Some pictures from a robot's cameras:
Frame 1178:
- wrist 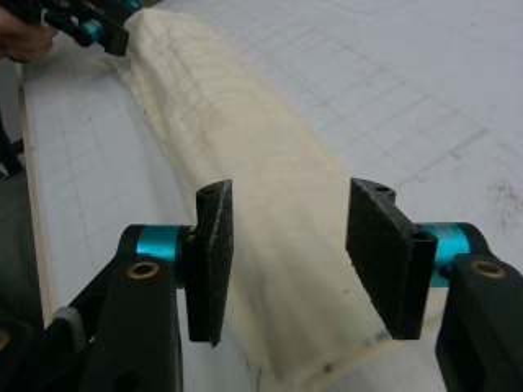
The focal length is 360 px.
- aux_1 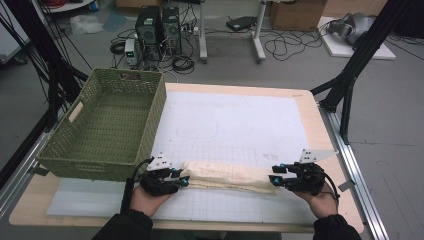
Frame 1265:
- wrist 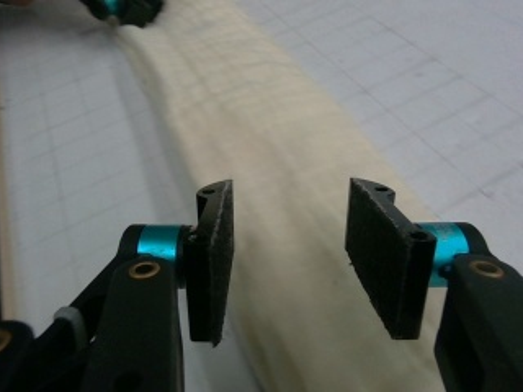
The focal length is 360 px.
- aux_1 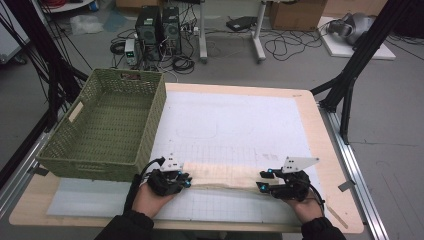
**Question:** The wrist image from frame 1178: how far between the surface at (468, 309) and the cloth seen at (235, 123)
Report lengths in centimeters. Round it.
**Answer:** 18 cm

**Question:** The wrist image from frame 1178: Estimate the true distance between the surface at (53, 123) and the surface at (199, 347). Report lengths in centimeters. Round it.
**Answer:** 24 cm

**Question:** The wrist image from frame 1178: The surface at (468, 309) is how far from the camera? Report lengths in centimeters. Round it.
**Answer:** 6 cm

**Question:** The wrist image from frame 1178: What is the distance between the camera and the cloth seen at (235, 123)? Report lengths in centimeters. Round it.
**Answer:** 22 cm

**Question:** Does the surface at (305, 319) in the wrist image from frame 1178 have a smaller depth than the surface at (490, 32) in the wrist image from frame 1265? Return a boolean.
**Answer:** true

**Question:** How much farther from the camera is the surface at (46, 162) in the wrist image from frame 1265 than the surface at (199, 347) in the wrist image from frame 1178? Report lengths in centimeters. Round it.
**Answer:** 4 cm

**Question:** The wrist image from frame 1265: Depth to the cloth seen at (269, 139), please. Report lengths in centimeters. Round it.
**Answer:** 18 cm

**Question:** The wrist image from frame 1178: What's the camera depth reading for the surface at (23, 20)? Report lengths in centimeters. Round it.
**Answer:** 28 cm

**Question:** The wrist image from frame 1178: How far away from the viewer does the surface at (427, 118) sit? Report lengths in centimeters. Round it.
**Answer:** 20 cm

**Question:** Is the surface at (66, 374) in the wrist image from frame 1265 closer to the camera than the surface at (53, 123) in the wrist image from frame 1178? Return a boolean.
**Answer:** true

